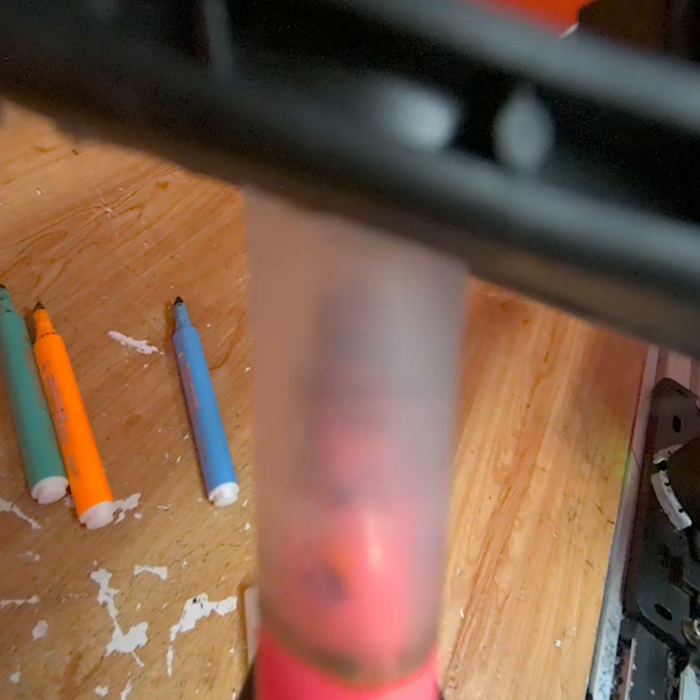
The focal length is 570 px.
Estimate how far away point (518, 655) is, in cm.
28.5
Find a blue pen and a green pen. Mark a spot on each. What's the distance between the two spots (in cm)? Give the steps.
Blue pen: pixel (214, 456), depth ≈ 28.5 cm
Green pen: pixel (40, 453), depth ≈ 26.0 cm
Difference across the image ≈ 7.6 cm
Depth difference = 28.5 - 26.0 = 2.5 cm
Straight-line distance = √(difference across the image² + depth difference²) = √(7.6² + 2.5²) = 8.0 cm
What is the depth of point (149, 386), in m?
0.310
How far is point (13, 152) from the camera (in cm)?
38.3
